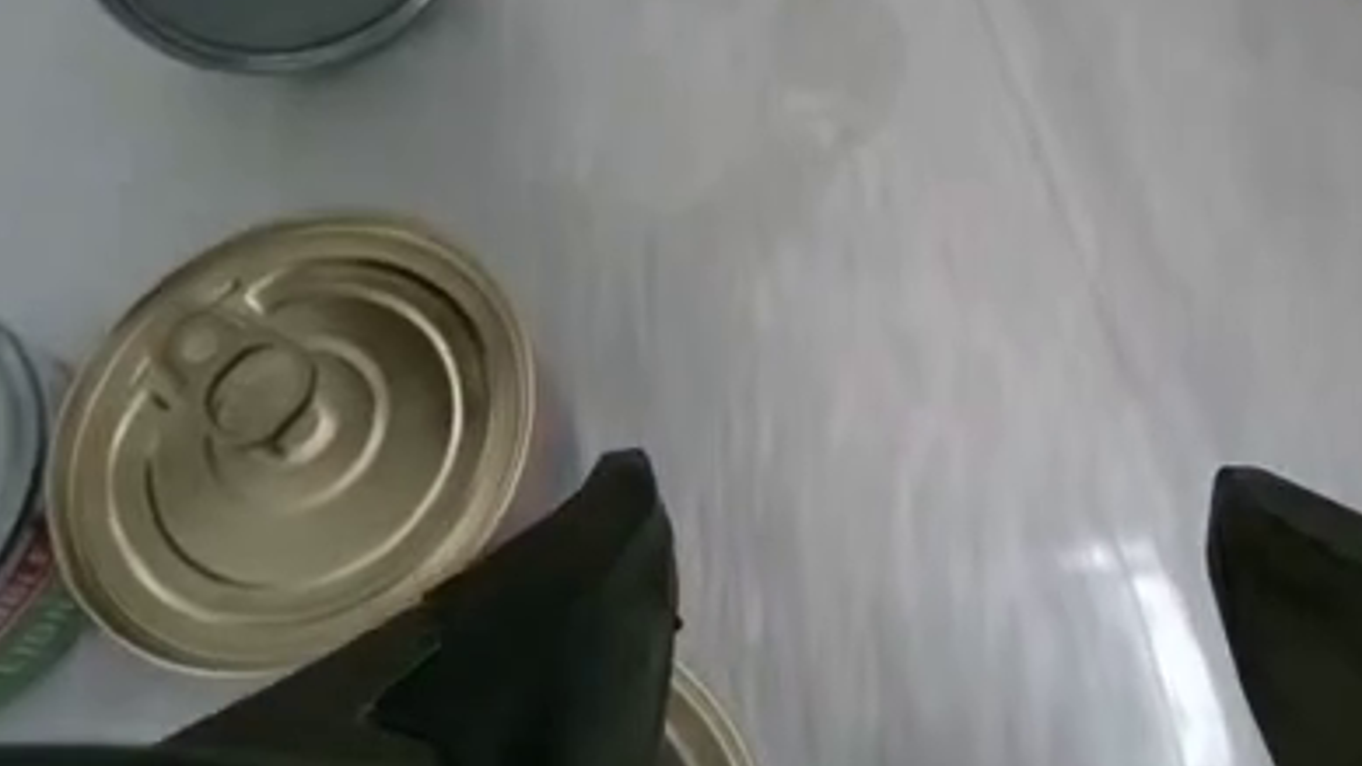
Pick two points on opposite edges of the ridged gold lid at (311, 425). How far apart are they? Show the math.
Physical size: about 8.7 cm
Edge pixels: (65, 590), (502, 299)
Size in the image = sqrt((502 - 65)^2 + (590 - 299)^2) = 525 px
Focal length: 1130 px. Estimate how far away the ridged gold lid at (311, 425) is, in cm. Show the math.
Depth = focal length * physical size / size in the image = 1130 * 8.7 / 525 = 18.7 cm
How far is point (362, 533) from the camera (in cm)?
19.0
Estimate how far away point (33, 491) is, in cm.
20.8
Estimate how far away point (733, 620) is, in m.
0.225
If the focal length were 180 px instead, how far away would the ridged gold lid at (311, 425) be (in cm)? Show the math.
Depth = focal length * physical size / size in the image = 180 * 8.7 / 525 = 3.0 cm
